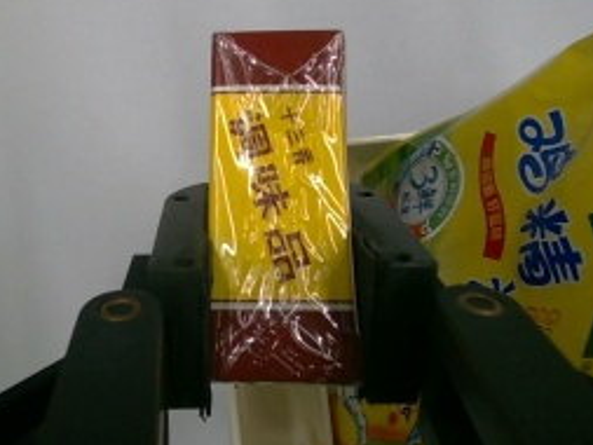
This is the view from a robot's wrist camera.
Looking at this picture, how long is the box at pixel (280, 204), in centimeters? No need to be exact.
Approx. 6 centimeters.
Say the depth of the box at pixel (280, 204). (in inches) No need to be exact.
Approx. 4 inches.
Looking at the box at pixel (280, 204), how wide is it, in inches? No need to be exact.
Approx. 1 inch.
